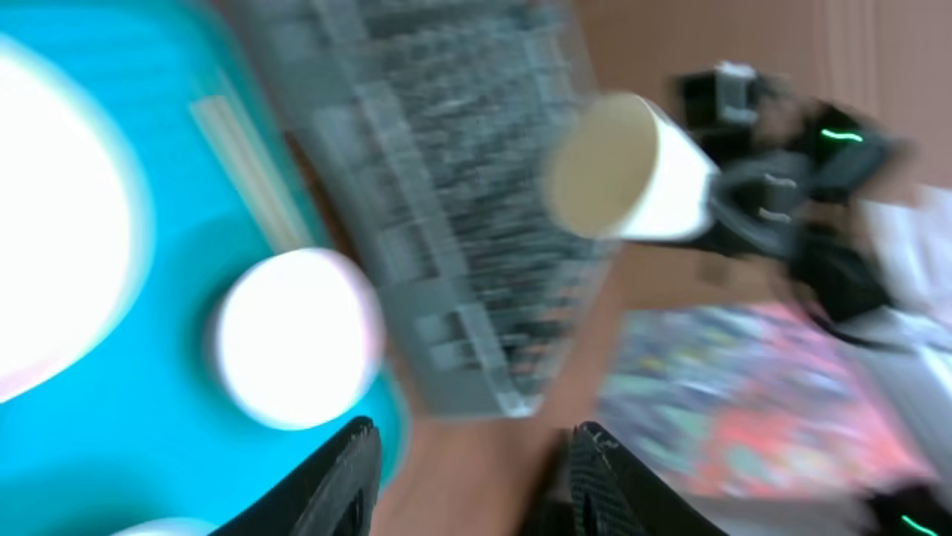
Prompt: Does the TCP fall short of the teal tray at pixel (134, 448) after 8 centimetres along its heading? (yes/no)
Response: yes

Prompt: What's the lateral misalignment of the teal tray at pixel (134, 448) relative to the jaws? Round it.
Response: Roughly 20 centimetres left for the teal tray at pixel (134, 448).

